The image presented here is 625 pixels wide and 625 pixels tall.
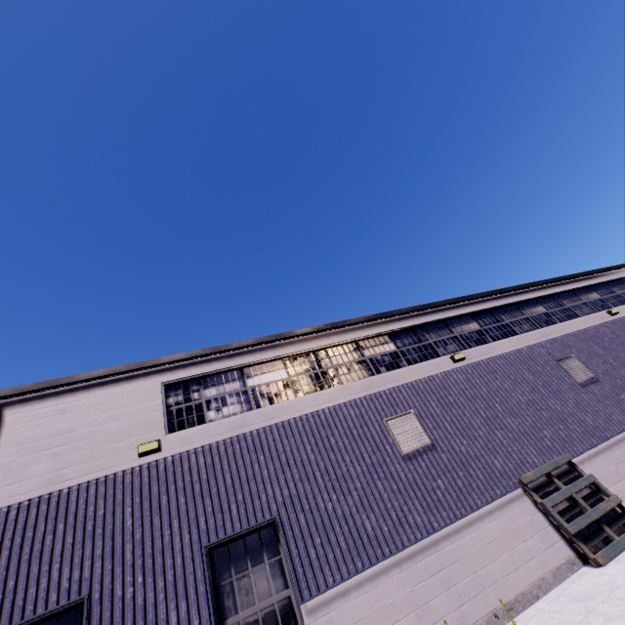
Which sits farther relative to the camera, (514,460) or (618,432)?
(618,432)

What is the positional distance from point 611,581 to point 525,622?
5.69ft

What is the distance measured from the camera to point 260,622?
5727 mm

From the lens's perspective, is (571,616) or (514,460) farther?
(514,460)

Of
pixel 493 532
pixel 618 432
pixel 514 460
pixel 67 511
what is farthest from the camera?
pixel 618 432

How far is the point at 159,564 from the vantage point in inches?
234

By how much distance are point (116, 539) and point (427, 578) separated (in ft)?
20.6

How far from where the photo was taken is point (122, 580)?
5.72m

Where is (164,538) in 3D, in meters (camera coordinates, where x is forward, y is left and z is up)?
(6.21, 2.94, -4.49)

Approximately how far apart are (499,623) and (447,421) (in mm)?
4101

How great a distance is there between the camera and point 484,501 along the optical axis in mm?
7613

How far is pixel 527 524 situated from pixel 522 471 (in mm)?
1292

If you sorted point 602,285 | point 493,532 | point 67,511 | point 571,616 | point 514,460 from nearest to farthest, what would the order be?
point 571,616 → point 67,511 → point 493,532 → point 514,460 → point 602,285

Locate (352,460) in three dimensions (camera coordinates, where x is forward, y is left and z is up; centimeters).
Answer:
(779, -99, -369)

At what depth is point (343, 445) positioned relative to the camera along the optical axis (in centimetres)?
800

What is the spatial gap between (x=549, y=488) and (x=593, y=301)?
10777mm

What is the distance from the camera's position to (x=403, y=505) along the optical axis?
23.9 ft

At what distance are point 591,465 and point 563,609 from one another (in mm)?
4626

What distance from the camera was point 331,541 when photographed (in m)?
6.60

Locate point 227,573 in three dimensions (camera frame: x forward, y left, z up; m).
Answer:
(6.11, 1.67, -5.11)

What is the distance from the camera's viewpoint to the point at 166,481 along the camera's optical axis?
6.87m

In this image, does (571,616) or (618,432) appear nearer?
(571,616)

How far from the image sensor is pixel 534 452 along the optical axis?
869 cm
